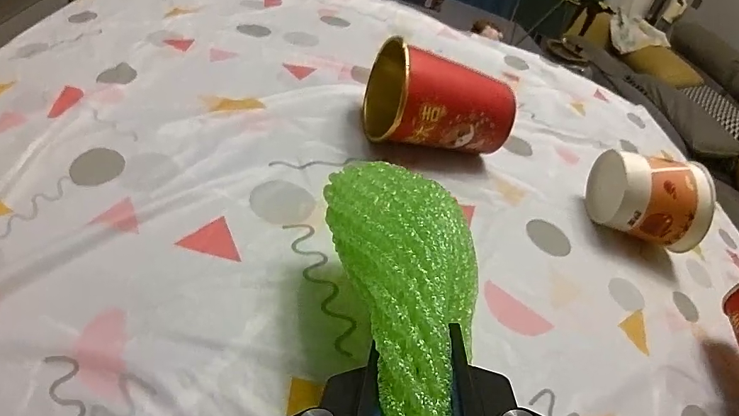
Looking from the camera, should the label 'the red cup at column 424, row 100 is on the left of the paper cup at column 653, row 199' be rejected?
1: no 2: yes
-> 1
If a scanner swept across the photo starting from its left edge, which would it reach first, the red cup at column 424, row 100 or the paper cup at column 653, row 199?
1: the red cup 2: the paper cup
-> 1
